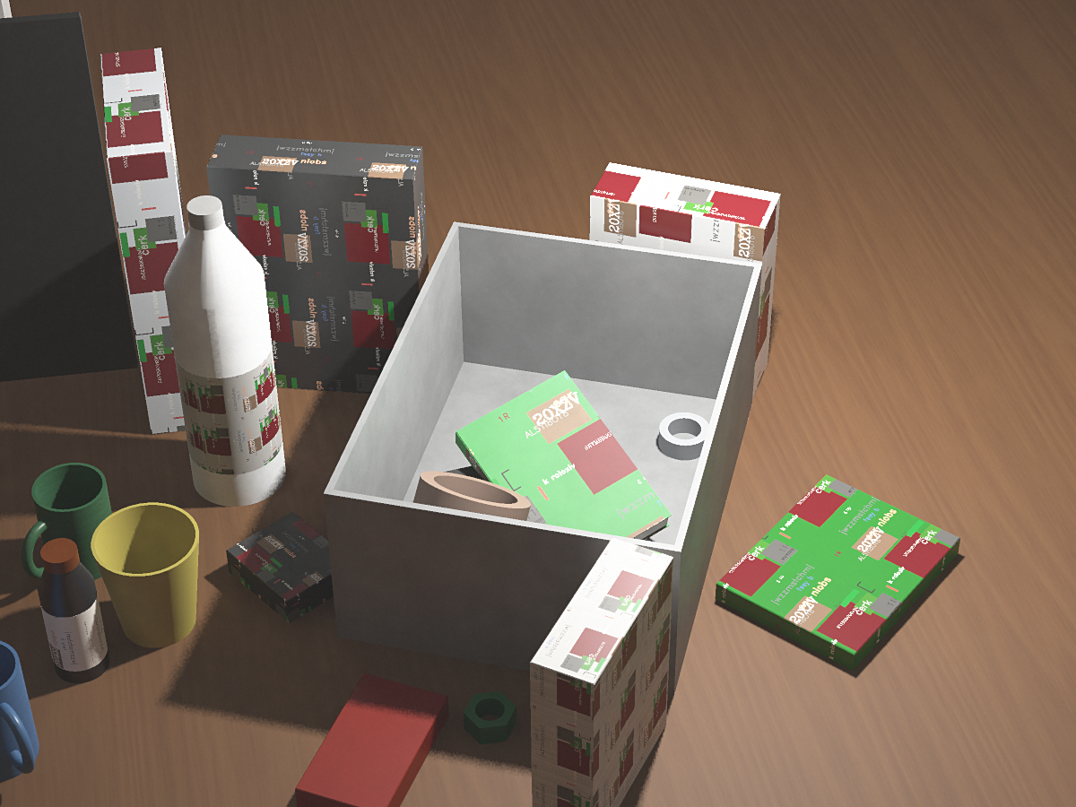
### Estimate the real-world distance between the box near (x=837, y=571) and the book near (x=563, y=463).
Options: 0.3m | 0.2m
0.3m

### Depth of the book near (x=563, y=463) from the viewer?
Options: 2.0m | 2.9m
2.0m

### Relative to the camera, is the box near (x=837, y=571) farther off than point (x=566, y=204)?
Options: Yes | No
No

### What's the z-distance of point (x=247, y=485) from the camera?
Options: 3.6m | 1.1m | 2.0m
2.0m

### What is the distance between the camera and point (x=875, y=543)?
Options: 0.7m | 1.9m | 1.2m
1.9m

